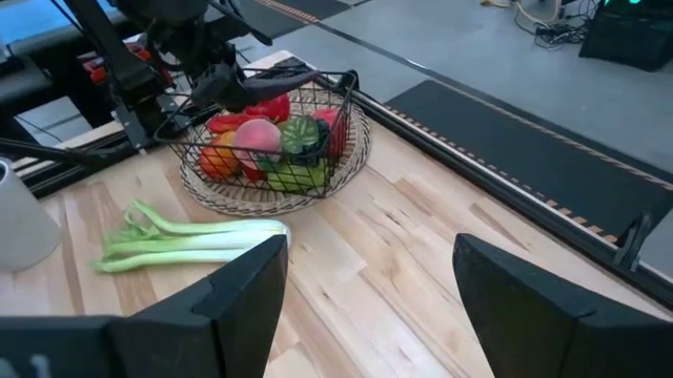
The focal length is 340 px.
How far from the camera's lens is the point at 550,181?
5.478 feet

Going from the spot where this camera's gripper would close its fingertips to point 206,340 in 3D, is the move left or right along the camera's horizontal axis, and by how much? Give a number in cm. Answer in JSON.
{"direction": "left", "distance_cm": 3.4}

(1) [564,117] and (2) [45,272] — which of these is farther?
(1) [564,117]

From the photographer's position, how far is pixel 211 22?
1.435 ft

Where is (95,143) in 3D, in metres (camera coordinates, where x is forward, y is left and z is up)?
(0.756, 0.552, 0.103)

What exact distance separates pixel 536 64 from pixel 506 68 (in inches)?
8.87

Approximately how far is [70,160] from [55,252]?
20.1 centimetres

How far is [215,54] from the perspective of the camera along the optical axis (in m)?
0.445

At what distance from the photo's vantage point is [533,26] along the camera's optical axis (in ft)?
9.661

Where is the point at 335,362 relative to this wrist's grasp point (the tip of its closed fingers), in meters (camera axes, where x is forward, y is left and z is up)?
(0.288, 0.018, -0.184)

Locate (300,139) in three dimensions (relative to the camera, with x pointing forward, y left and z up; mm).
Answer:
(466, 57, 68)

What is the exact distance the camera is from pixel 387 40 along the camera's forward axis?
10.227ft

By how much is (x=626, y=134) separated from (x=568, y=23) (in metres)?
1.541

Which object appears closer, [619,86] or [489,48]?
[619,86]

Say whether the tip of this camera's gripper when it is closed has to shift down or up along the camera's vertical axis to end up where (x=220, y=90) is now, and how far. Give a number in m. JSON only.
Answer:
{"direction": "up", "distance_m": 0.143}

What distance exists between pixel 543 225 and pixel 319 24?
3561mm

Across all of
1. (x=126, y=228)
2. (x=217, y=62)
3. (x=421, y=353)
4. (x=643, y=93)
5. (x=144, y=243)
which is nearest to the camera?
(x=421, y=353)

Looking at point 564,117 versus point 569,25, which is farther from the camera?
point 569,25

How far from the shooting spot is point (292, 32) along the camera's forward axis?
349.2 centimetres

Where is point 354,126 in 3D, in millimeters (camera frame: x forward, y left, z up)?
(704, -27, 129)

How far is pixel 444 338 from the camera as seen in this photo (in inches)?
15.87

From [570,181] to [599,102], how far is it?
82.5 centimetres

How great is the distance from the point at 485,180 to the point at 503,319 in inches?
20.26

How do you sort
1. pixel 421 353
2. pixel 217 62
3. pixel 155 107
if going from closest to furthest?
1. pixel 421 353
2. pixel 217 62
3. pixel 155 107

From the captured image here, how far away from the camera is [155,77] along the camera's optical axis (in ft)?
2.156

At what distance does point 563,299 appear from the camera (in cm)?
6.4

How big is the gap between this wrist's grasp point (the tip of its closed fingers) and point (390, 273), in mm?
378
